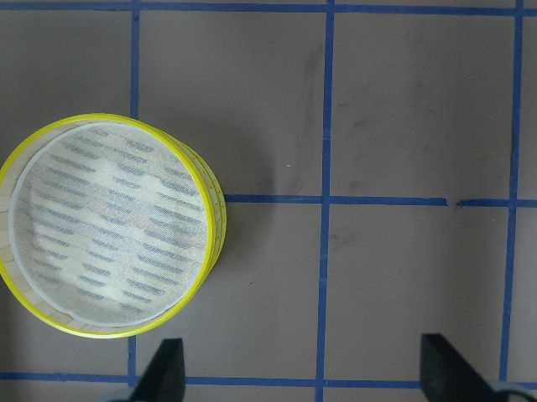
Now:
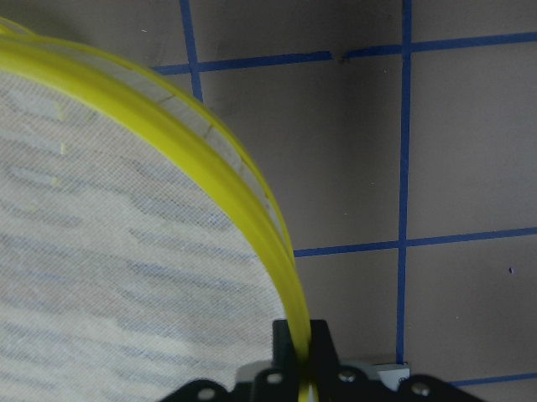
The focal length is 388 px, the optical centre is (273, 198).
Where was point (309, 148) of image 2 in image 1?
[419, 281]
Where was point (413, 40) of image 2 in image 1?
[518, 197]
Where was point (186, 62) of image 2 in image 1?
[320, 194]
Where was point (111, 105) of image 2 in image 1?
moved
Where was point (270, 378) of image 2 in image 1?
on the gripper
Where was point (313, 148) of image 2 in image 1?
[423, 282]
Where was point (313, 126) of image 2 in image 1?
[425, 261]
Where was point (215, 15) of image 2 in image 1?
[350, 160]
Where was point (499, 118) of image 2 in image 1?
out of view
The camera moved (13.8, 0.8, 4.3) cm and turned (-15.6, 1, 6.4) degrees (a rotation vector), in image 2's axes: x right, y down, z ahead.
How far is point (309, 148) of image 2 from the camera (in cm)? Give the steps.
In image 1: (419, 281)
Lens distortion: small
Corrected for the turn = (419, 281) rotated by (15.6, -1, -6.4) degrees = (412, 158)
Disparity in x = 412 − 309 = 103 px
Pixels from centre = 412 − 273 = 139 px
Depth = (focal length × move right − pixels from centre × move ahead) / disparity = (388 × 13.8 − 139 × 4.3) / 103 = (5354.4 − 597.7) / 103 = 4756.7 / 103 = 46.2 cm
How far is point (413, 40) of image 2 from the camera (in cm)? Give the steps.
In image 1: (518, 197)
Lens distortion: small
Corrected for the turn = (518, 197) rotated by (15.6, -1, -6.4) degrees = (513, 61)
Disparity in x = 513 − 413 = 100 px
Pixels from centre = 513 − 273 = 240 px
Depth = (focal length × move right − pixels from centre × move ahead) / disparity = (388 × 13.8 − 240 × 4.3) / 100 = (5354.4 − 1032) / 100 = 4322.4 / 100 = 43.2 cm
